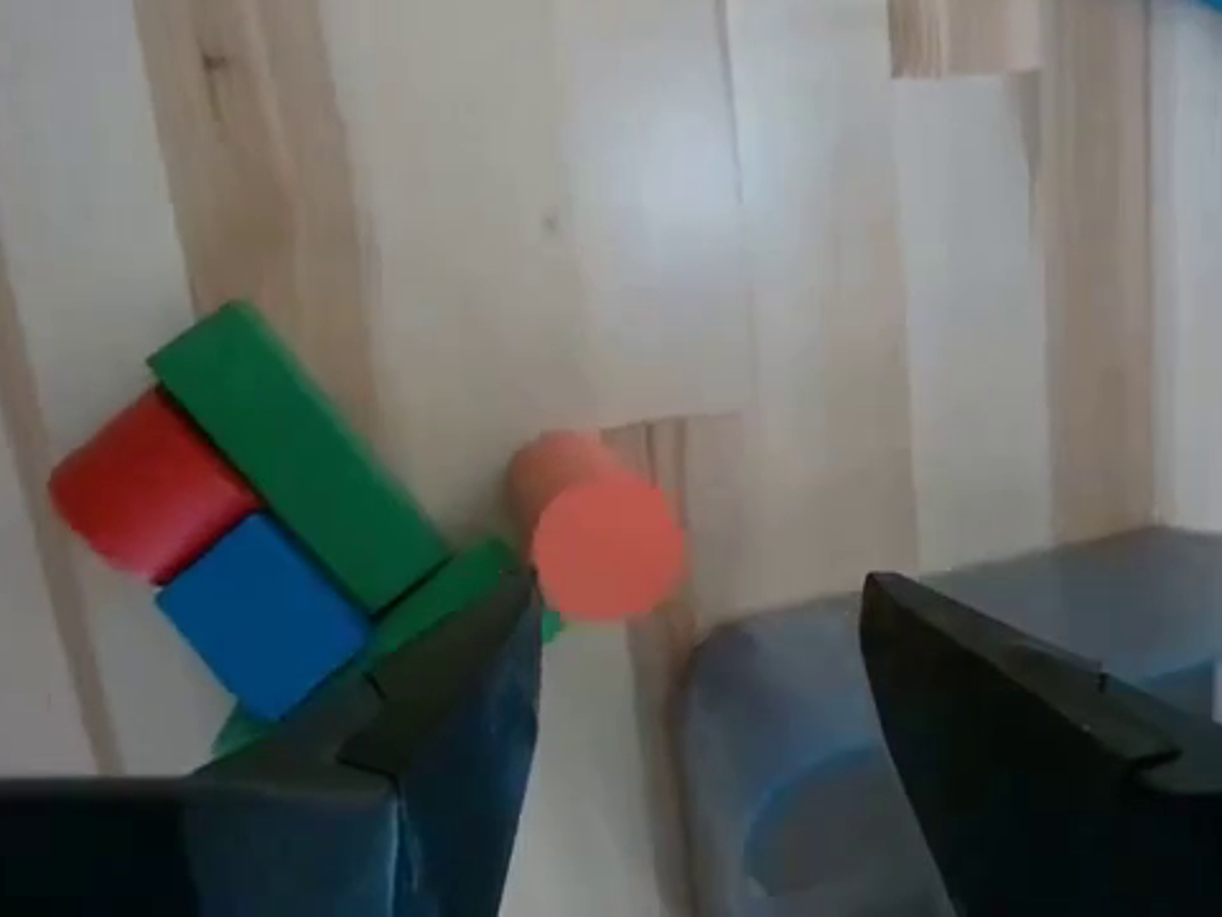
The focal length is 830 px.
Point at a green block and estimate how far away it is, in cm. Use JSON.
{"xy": [227, 370], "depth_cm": 17.8}
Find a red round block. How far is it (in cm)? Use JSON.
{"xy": [148, 495], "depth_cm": 17.3}
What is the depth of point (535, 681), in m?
0.099
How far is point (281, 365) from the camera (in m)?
0.181
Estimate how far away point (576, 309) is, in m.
0.206
